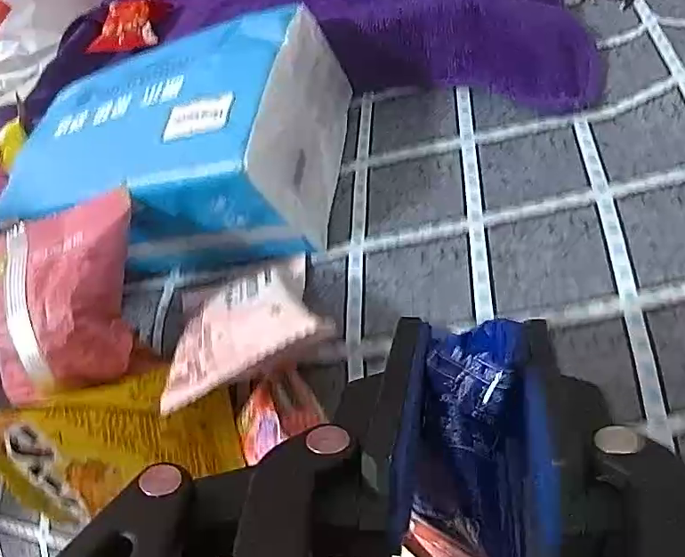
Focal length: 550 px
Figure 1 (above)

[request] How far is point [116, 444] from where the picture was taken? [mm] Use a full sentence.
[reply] From the lens, point [116, 444] is about 142 mm away.
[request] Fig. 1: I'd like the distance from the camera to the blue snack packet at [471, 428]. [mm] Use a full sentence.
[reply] From the lens, the blue snack packet at [471, 428] is about 100 mm away.
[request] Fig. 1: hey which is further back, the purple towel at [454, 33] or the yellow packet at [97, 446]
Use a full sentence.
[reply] Of the purple towel at [454, 33] and the yellow packet at [97, 446], the more distant from the viewpoint is the purple towel.
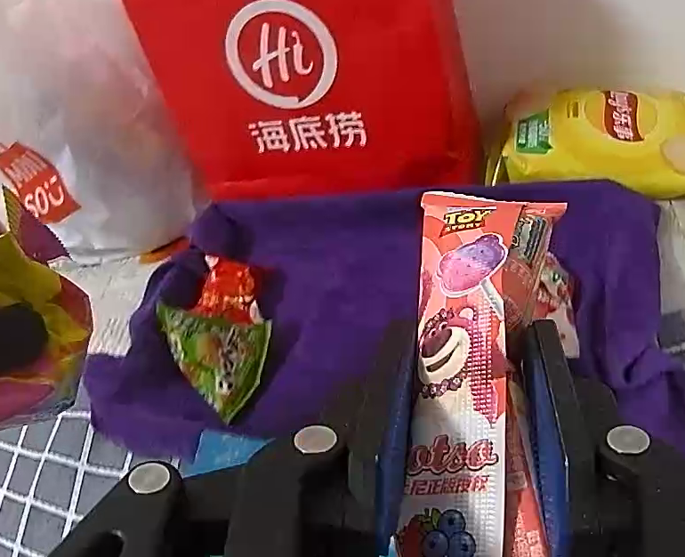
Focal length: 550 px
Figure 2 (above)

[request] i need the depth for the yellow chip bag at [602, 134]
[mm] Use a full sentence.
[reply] The distance from the camera to the yellow chip bag at [602, 134] comes out to 371 mm.
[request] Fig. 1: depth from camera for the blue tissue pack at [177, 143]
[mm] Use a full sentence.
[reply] Relative to the camera, the blue tissue pack at [177, 143] sits at a depth of 173 mm.
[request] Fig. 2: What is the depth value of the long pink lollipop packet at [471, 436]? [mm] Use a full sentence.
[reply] The depth of the long pink lollipop packet at [471, 436] is 90 mm.
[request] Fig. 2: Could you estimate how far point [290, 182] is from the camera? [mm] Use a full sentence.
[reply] Point [290, 182] sits 441 mm from the camera.
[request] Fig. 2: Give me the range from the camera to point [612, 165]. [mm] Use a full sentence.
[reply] From where the picture was taken, point [612, 165] is about 360 mm away.
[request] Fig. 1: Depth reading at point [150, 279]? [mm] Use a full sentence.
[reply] The distance between the lens and point [150, 279] is 232 mm.
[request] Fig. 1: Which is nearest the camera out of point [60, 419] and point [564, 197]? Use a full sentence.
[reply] Between point [60, 419] and point [564, 197], the one that comes first in depth is point [60, 419].
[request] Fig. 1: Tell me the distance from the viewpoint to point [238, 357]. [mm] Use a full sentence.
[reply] The camera sees point [238, 357] at a depth of 150 mm.
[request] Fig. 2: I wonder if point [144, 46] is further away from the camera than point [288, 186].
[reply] no
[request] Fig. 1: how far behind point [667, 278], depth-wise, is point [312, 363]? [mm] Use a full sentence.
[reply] How much farther point [312, 363] is than point [667, 278] from the camera: 40 mm.
